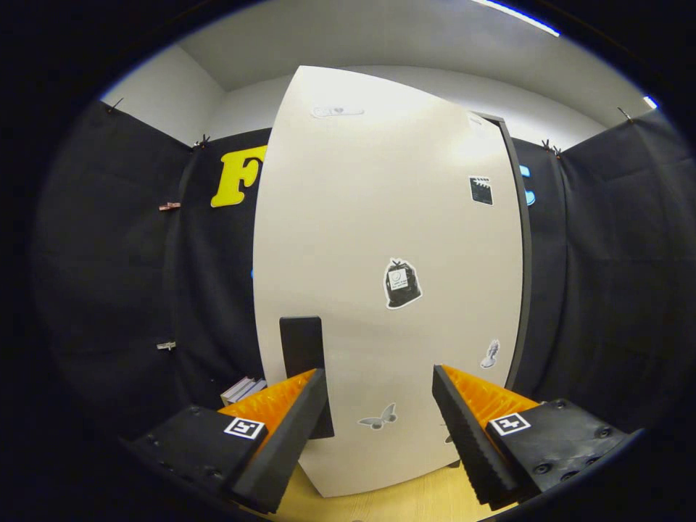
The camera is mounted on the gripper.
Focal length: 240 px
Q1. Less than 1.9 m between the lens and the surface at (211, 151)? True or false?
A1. True

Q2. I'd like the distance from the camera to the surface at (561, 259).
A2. 0.691 m

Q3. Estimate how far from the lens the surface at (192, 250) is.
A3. 0.774 m

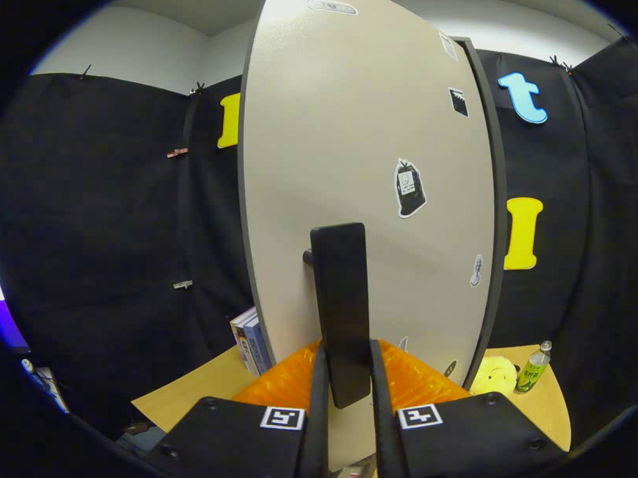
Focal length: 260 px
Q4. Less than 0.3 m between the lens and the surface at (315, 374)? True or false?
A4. True

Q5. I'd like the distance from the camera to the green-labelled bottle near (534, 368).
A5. 0.378 m

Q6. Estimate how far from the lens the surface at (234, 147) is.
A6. 0.913 m

